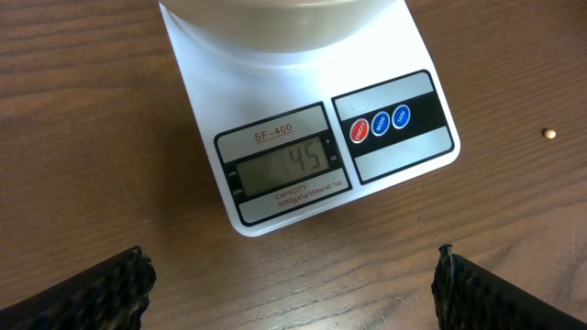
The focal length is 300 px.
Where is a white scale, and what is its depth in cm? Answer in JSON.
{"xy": [325, 120], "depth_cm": 17.5}
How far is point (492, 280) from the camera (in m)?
0.07
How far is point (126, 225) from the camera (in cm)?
17.5
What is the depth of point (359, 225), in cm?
18.8
